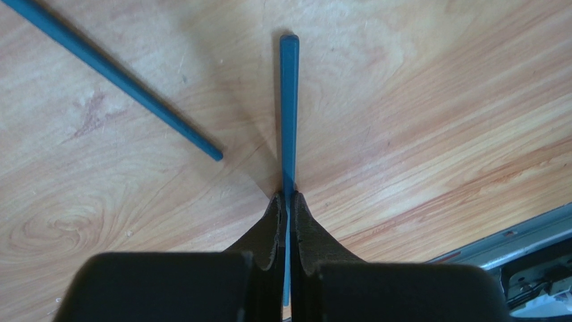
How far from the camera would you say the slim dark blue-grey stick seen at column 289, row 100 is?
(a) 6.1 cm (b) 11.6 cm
b
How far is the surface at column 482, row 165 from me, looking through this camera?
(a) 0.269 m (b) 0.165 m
b
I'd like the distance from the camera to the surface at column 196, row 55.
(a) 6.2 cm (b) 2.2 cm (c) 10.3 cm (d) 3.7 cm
c
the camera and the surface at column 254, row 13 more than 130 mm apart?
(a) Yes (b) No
b
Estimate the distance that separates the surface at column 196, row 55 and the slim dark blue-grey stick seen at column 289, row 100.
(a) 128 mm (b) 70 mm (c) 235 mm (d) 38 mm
d
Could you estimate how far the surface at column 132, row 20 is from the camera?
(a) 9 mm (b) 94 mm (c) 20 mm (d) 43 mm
b
